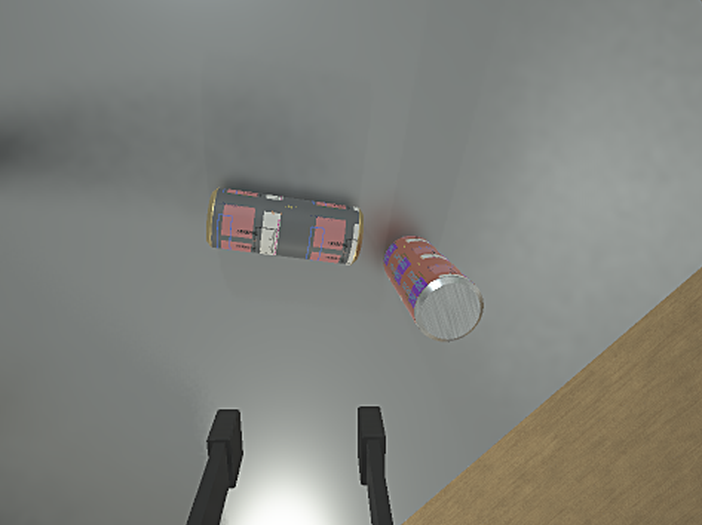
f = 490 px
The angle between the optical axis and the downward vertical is 18°.
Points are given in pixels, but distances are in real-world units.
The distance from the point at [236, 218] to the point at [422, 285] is 16.3 centimetres.
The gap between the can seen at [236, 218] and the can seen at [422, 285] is 3.3 centimetres.
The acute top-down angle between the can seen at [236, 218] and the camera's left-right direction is 10°.
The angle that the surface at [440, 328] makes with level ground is 2°.
